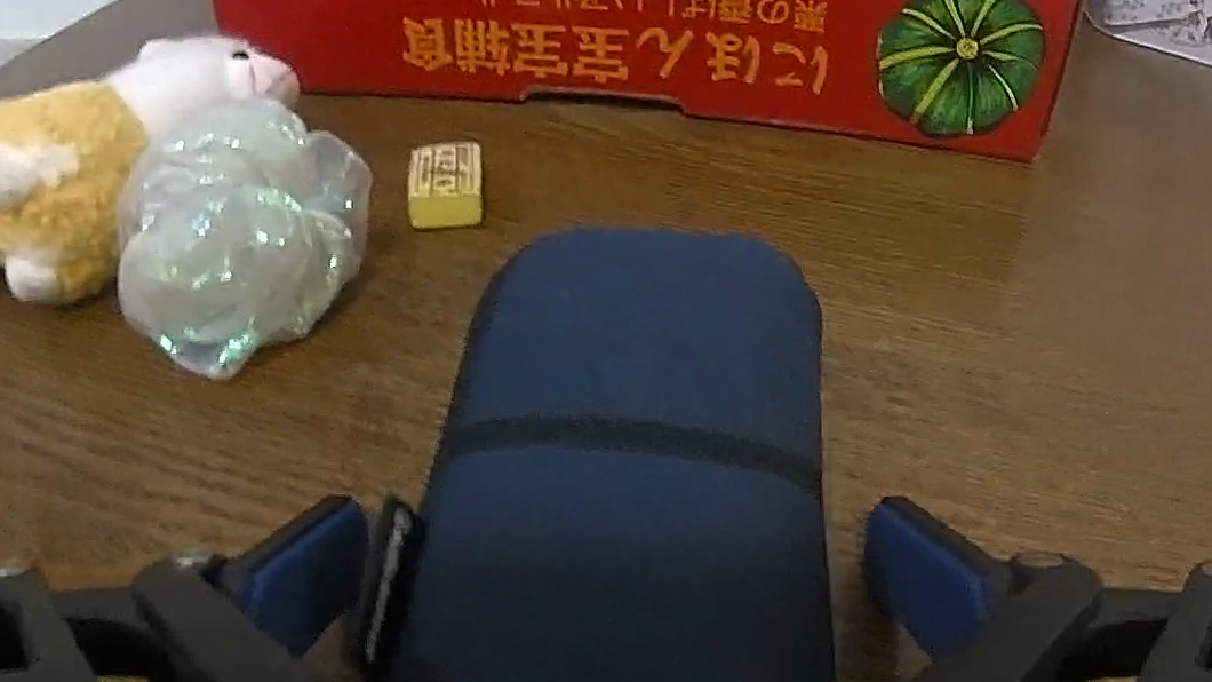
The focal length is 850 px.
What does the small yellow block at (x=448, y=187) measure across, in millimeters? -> 23 mm
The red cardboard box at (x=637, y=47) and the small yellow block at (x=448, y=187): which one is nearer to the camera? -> The small yellow block
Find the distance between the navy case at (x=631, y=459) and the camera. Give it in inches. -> 5.0 in
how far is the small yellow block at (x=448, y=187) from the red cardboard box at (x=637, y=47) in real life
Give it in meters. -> 0.090 m
